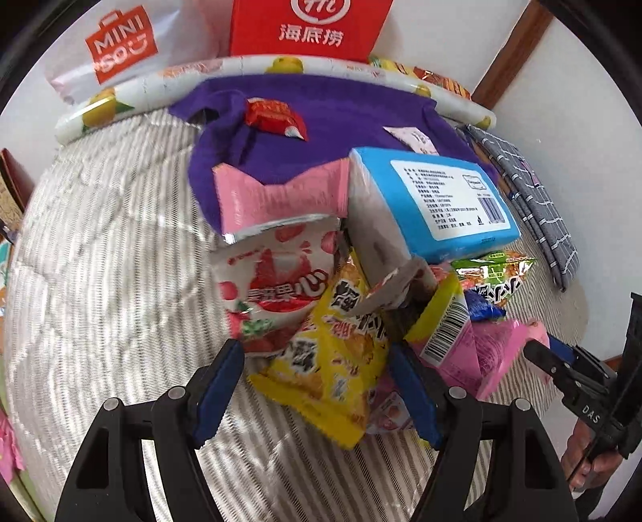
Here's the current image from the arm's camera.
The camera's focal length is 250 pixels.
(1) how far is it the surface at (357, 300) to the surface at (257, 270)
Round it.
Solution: 5 cm
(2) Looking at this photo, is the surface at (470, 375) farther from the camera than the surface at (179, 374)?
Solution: no
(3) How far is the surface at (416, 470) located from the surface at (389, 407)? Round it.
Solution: 8 cm
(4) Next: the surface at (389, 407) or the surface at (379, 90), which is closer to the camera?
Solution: the surface at (389, 407)
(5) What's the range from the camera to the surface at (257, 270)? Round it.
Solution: 12 cm
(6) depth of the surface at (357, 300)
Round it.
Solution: 11 cm
